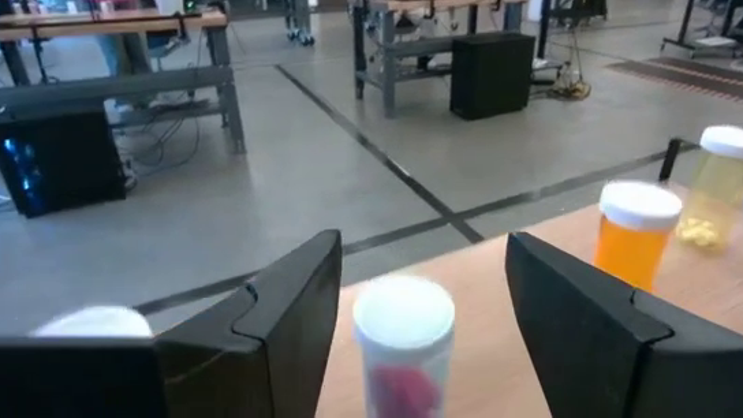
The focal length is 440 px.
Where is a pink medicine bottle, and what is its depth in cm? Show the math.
Pixel: (403, 343)
Edge pixels: (359, 346), (452, 346)
Apparent size = 452 − 359 = 93 px
Physical size ≈ 2.3 cm
Depth = focal length × physical size / apparent size = 440 × 2.3 / 93 = 10.9 cm
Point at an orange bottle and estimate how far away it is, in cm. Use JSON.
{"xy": [634, 235], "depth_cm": 15.5}
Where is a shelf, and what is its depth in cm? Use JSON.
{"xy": [738, 295], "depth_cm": 19.7}
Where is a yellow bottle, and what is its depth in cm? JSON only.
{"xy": [721, 186], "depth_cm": 21.9}
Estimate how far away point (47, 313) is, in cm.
158.6
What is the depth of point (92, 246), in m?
1.945
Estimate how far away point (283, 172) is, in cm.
251.6
